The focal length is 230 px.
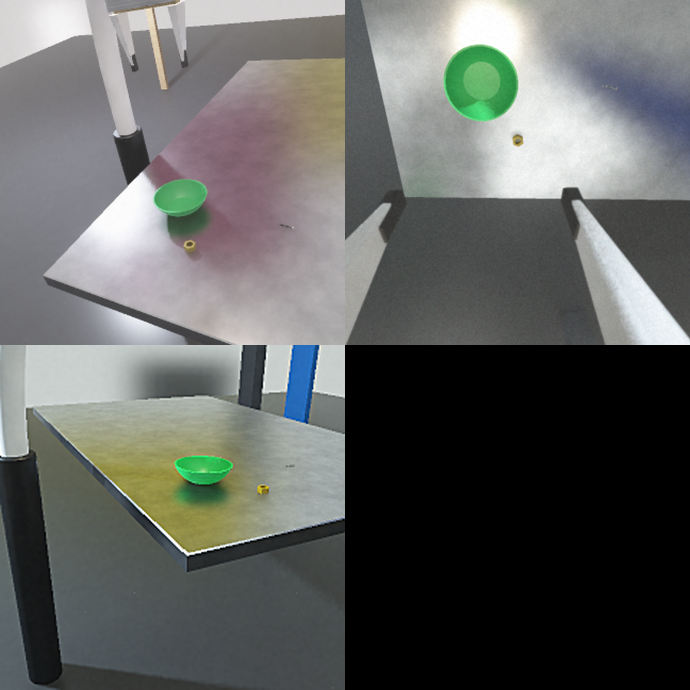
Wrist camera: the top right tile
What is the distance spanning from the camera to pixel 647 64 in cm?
39.0

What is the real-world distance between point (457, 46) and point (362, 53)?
2.489 ft

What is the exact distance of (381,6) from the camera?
11.98 inches

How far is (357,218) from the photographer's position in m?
1.290

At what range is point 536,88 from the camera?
39.2cm

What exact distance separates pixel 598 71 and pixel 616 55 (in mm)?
35

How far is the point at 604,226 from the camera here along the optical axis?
1.519m

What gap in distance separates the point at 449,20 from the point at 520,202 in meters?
1.099

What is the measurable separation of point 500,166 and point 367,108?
828 mm

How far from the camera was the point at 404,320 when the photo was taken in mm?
1968

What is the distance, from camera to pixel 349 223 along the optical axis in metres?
1.304

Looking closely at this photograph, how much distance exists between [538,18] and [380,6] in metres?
0.223

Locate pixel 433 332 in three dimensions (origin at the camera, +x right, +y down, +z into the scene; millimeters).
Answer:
(-783, 1485, 2126)

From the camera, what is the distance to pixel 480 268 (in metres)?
1.653

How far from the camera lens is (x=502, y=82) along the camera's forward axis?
0.373m

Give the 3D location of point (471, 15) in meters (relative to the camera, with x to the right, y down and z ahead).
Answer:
(-0.067, -0.226, 0.323)

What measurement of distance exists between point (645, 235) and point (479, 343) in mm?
1927

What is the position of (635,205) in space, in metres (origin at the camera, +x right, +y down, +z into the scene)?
(0.707, 0.201, 1.445)
